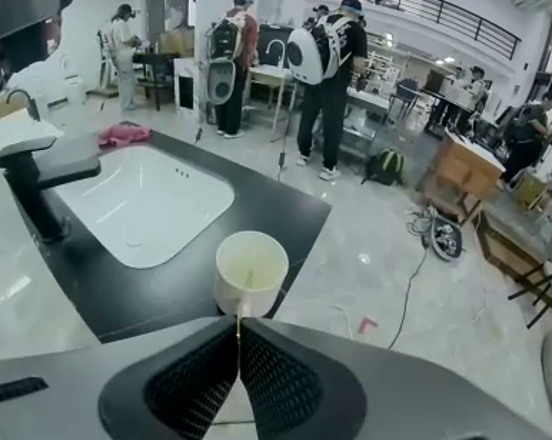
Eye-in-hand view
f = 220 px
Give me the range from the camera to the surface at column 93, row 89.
3.083 m
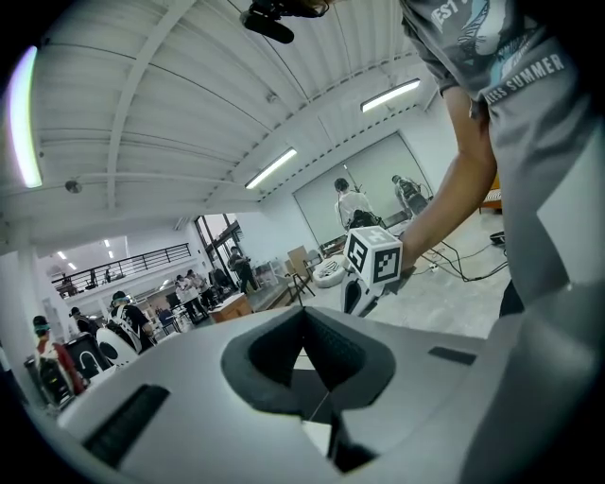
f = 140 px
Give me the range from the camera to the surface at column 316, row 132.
2.372 m
